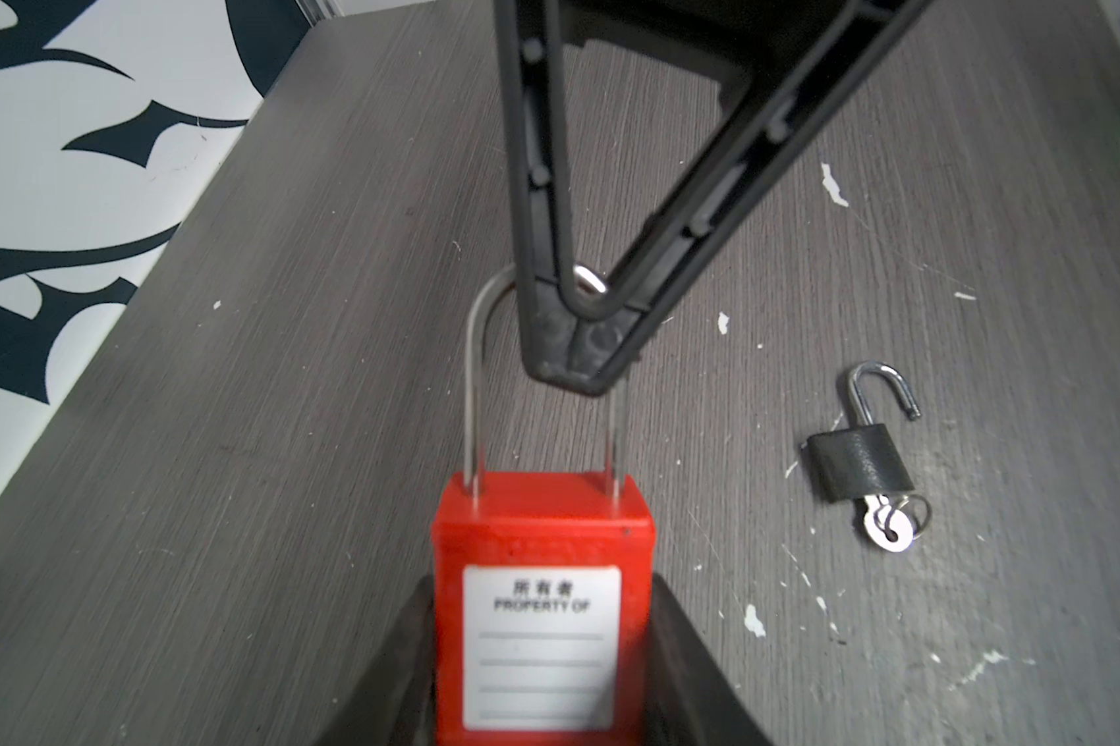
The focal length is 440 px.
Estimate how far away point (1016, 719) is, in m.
0.158
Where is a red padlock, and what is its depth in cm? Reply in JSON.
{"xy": [540, 540], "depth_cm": 7.7}
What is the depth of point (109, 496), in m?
0.307
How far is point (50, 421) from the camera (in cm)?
35.7
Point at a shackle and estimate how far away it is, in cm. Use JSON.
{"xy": [873, 367], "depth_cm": 21.8}
